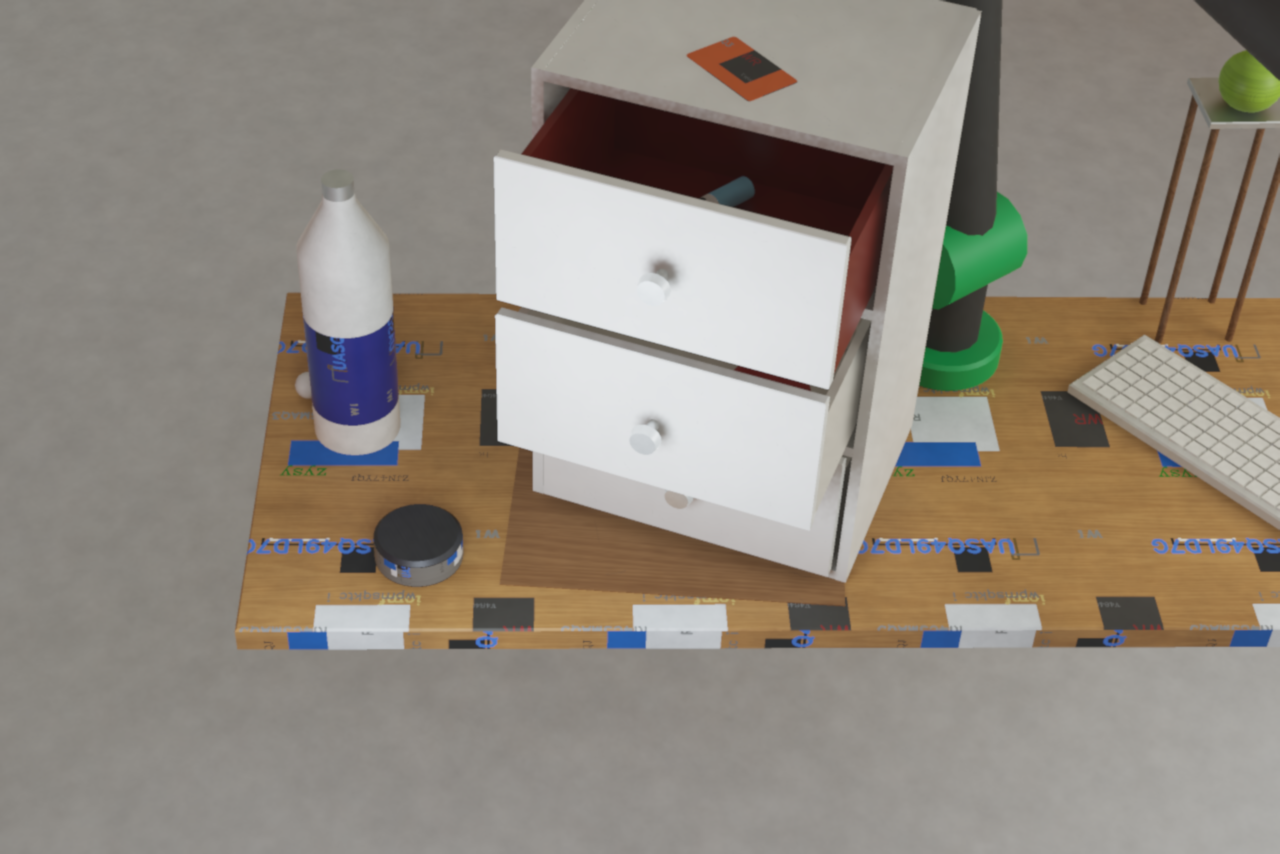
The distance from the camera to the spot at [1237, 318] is 2.21 m.
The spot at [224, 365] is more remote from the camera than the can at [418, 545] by 1.37 m.
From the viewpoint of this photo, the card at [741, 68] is 1.70 m away.
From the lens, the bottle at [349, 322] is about 1.94 m away.
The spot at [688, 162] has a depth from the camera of 1.86 m.
